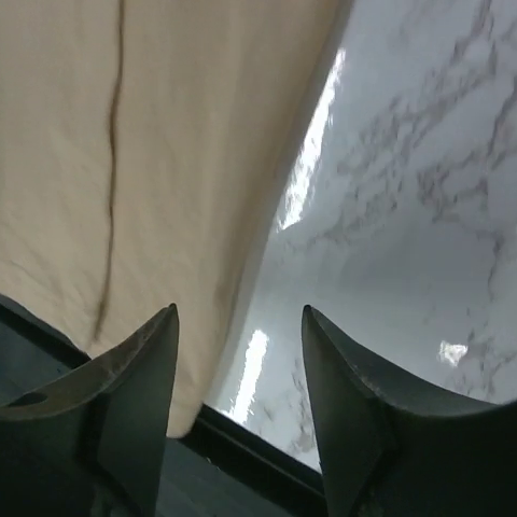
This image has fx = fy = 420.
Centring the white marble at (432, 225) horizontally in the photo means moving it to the left.
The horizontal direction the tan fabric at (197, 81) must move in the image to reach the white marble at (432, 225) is right.
